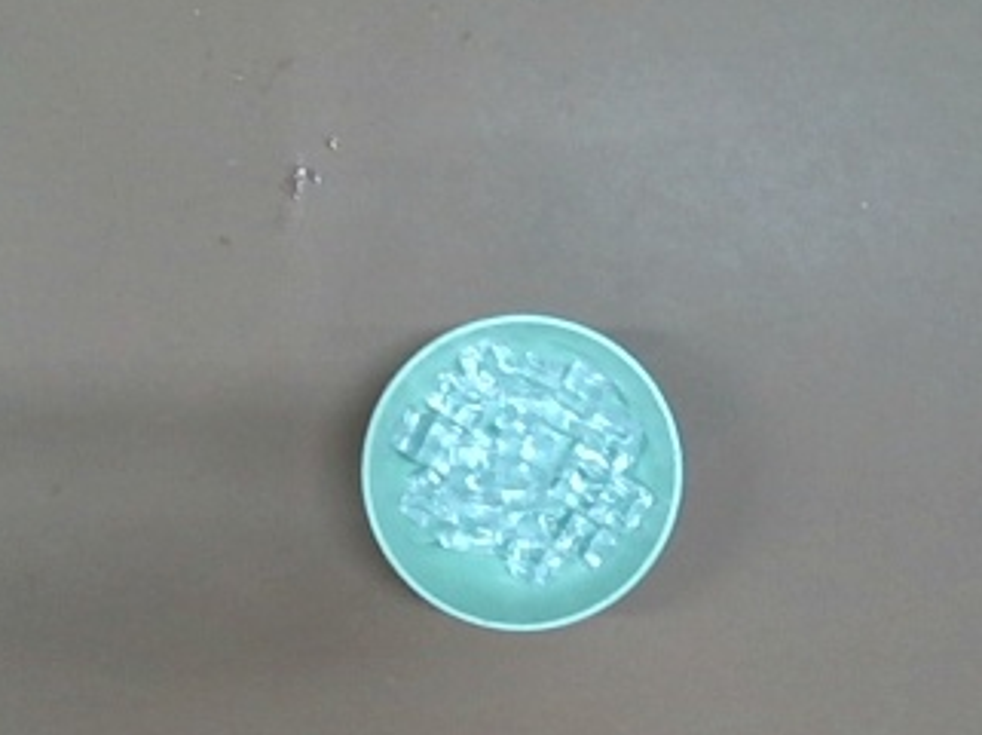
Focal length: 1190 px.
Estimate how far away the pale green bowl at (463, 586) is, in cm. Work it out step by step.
Physical span: about 13.4 cm
Opposite edges: (362, 473), (680, 473)
Span in pixels = 680 - 362 = 318 px
Depth = focal length * physical span / span in pixels = 1190 * 13.4 / 318 = 50.1 cm
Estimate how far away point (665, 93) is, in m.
0.51
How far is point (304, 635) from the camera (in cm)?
56.6
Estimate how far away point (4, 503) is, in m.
0.56
